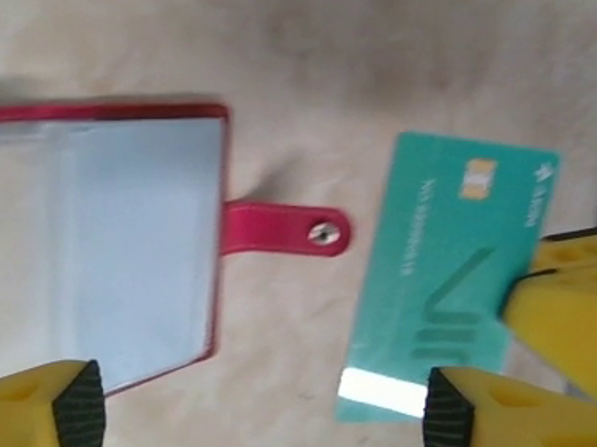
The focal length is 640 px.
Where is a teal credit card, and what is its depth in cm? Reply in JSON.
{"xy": [465, 205], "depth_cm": 17.5}
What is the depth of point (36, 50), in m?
0.186
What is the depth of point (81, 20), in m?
0.195
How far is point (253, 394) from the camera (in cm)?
29.0
